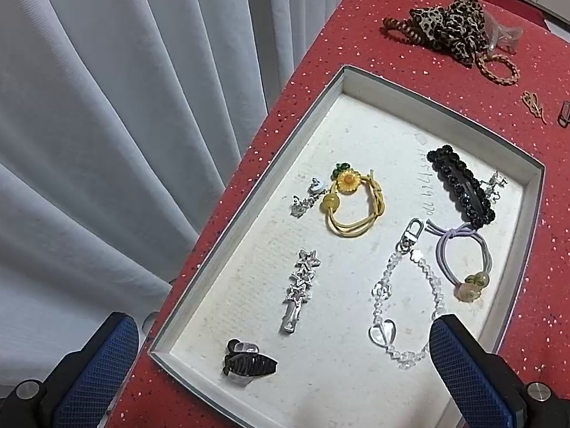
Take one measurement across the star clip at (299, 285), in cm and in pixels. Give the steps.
Real size ≈ 6.4 cm
Endpoints: (285, 334), (310, 250)
Apparent size = √((310 − 285)² + (334 − 250)²) = 88 px
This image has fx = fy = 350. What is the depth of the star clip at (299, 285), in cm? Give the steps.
Depth = focal length × real size / apparent size = 350 × 6.4 / 88 = 25.5 cm
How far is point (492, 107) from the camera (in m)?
0.312
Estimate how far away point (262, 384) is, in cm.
22.7
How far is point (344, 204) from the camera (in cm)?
27.5
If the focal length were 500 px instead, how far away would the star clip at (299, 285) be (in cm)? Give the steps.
Depth = focal length × real size / apparent size = 500 × 6.4 / 88 = 36.4 cm
